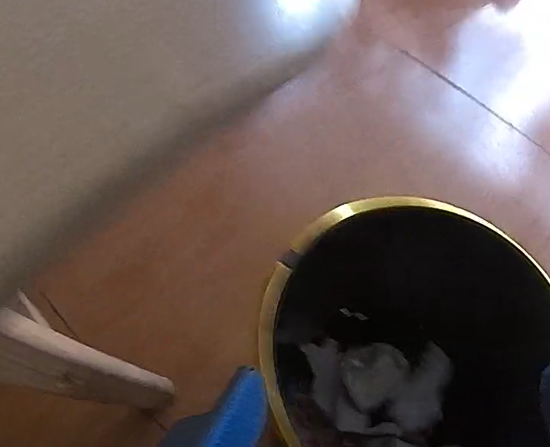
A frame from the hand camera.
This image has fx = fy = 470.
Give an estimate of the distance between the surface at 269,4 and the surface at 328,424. I'd say 418mm.
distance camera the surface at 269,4 Roughly 163mm from the viewpoint.
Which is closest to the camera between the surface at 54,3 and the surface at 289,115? I'd say the surface at 54,3.
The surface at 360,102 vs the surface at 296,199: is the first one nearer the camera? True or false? false
